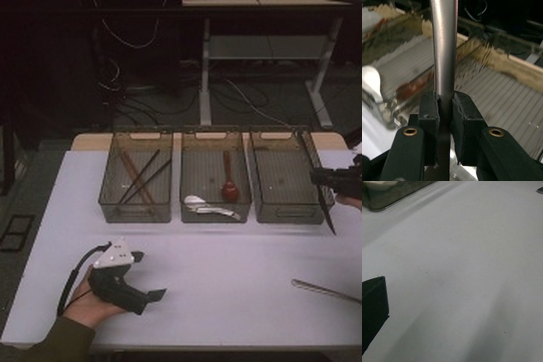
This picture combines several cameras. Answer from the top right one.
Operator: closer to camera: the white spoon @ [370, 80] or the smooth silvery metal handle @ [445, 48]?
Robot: The smooth silvery metal handle.
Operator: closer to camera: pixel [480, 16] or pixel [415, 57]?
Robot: Pixel [415, 57].
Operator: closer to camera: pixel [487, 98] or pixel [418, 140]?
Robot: Pixel [418, 140].
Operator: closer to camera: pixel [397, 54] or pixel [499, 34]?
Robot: Pixel [499, 34].
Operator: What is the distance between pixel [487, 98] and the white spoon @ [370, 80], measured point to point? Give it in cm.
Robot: 22.7 centimeters.
